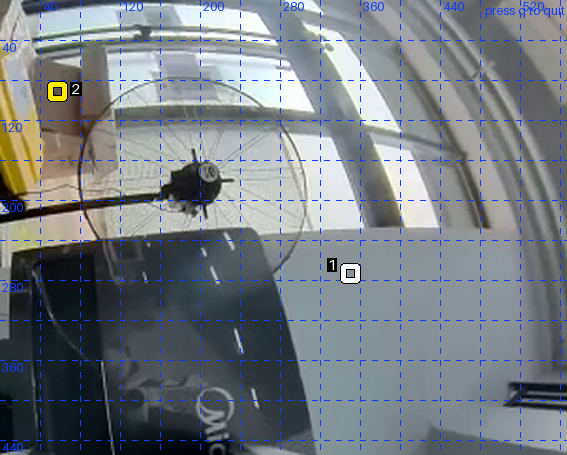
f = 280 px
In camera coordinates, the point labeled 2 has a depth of 99.1 cm.
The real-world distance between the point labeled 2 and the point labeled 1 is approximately 164.2 cm.
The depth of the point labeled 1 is 154.6 cm.
